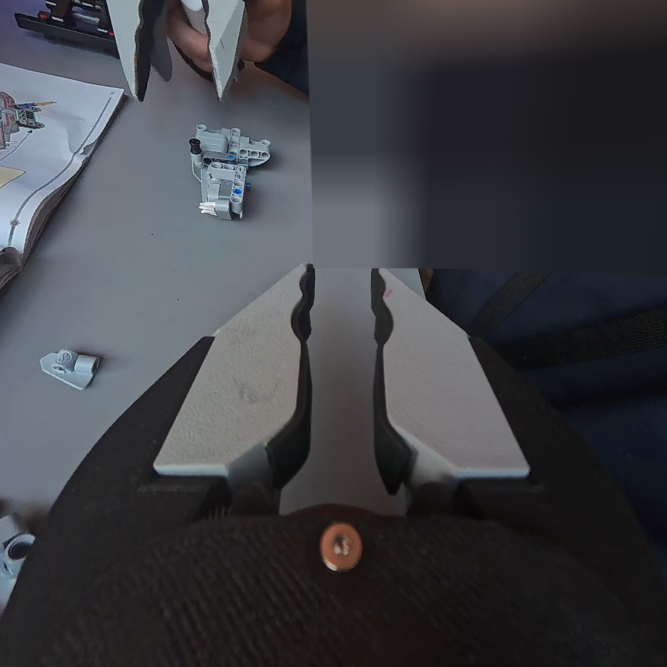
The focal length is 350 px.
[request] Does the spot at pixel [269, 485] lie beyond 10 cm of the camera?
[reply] No
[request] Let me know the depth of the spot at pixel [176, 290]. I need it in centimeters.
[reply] 19.7 cm
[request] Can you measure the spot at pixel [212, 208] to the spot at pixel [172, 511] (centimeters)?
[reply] 19.6 cm
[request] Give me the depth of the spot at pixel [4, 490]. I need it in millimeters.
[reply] 134 mm
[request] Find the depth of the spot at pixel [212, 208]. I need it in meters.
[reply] 0.217 m
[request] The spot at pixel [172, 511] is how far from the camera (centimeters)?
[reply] 6.1 cm
